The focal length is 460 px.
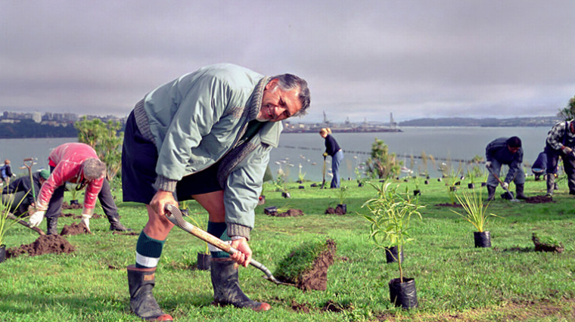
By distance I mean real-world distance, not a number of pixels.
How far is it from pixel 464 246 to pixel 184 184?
12.9ft

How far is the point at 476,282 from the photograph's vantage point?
13.3 ft

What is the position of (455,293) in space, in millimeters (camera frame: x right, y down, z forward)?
(1354, 1068, 3748)

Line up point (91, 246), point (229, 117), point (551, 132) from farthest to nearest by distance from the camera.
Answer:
point (551, 132)
point (91, 246)
point (229, 117)

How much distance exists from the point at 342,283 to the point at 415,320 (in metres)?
0.95

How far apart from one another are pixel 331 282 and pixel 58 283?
96.4 inches

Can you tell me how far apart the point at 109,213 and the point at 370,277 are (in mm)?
4408

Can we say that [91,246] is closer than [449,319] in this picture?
No

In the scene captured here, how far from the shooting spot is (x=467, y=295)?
369cm

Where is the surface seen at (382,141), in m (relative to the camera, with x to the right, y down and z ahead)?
(5.04, -1.03, 24.70)

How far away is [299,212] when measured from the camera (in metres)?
9.01

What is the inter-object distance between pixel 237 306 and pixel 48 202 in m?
3.91

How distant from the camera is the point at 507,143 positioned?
9705mm

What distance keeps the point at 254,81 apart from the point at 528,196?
9690 millimetres

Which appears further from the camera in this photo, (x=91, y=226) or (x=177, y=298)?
(x=91, y=226)

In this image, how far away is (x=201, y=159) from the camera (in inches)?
122

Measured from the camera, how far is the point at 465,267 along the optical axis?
14.9ft

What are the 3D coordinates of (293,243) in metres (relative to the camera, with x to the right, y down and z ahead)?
(0.08, 1.05, 5.87)

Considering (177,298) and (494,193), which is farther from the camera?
(494,193)

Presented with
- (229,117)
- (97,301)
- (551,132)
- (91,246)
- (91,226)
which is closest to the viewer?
(229,117)

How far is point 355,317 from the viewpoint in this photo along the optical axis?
128 inches

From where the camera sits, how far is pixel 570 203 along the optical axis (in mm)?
9021

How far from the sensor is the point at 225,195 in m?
3.31
